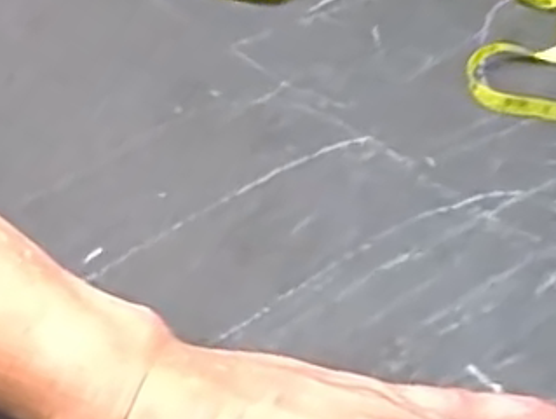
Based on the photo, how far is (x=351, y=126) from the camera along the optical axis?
0.47 metres

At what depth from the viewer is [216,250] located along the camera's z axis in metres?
0.41

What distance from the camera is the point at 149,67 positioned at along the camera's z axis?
524 mm

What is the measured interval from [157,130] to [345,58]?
107 millimetres

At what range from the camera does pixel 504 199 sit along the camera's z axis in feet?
1.42

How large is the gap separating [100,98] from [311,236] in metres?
0.16

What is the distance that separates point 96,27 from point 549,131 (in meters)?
0.26

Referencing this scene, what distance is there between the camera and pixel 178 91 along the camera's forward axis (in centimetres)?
50.8

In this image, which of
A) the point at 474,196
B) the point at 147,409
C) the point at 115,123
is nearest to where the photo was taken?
the point at 147,409

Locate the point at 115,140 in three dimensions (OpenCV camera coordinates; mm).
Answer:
(-81, -34, 486)

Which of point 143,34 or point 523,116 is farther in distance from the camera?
point 143,34

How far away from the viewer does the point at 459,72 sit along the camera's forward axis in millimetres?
490

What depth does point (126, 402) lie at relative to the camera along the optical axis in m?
0.30

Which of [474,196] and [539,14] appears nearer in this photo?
[474,196]

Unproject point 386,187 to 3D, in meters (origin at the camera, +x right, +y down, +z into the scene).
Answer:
(0.047, -0.010, 0.444)

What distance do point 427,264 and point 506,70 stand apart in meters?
0.14

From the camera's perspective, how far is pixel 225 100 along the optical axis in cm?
50.1

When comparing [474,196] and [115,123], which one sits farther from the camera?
[115,123]

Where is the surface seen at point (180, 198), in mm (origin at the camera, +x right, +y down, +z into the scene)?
(-45, -5, 451)

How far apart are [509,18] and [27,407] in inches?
13.55

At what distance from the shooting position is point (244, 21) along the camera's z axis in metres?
0.56

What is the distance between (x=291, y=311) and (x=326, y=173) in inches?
3.28

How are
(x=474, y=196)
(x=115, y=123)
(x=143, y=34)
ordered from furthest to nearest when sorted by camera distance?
(x=143, y=34) → (x=115, y=123) → (x=474, y=196)
